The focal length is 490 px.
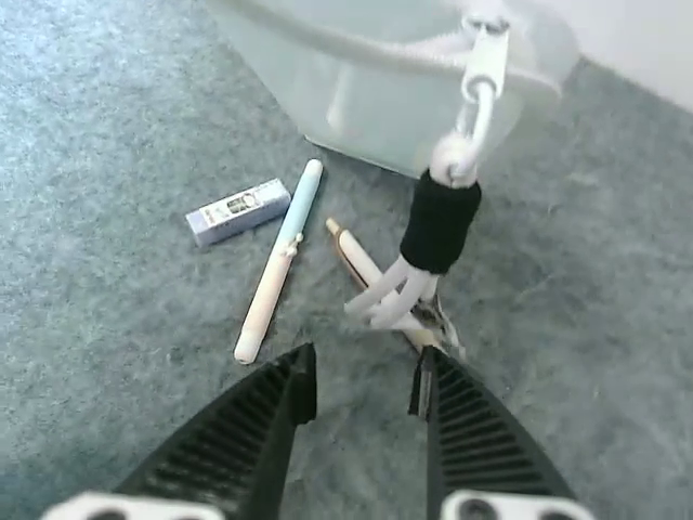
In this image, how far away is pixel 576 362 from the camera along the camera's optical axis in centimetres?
26.1

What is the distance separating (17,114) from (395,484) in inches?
13.60

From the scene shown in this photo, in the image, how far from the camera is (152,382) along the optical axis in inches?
9.49

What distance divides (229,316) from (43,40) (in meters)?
0.301

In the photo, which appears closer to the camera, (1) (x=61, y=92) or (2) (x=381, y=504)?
(2) (x=381, y=504)

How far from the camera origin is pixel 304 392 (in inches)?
4.77

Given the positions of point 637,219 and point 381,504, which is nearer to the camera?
point 381,504

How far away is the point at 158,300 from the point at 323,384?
0.332 ft

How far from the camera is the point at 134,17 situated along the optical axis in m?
0.414

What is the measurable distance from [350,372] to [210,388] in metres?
0.070

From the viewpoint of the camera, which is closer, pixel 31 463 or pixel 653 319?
pixel 31 463

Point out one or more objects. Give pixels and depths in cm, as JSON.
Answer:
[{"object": "small box", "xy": [237, 209], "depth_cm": 29.2}, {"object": "pastel pen", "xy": [279, 261], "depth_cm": 27.4}, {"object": "gold pen", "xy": [358, 254], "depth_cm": 27.9}]

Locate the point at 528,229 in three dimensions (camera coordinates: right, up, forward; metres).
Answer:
(0.109, 0.020, 0.311)

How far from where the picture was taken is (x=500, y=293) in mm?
283

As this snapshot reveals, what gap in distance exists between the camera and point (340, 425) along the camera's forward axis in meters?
0.235

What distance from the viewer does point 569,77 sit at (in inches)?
16.00

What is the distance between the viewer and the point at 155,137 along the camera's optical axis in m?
0.336

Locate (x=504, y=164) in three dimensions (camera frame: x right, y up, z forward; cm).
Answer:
(10.3, 6.8, 34.4)
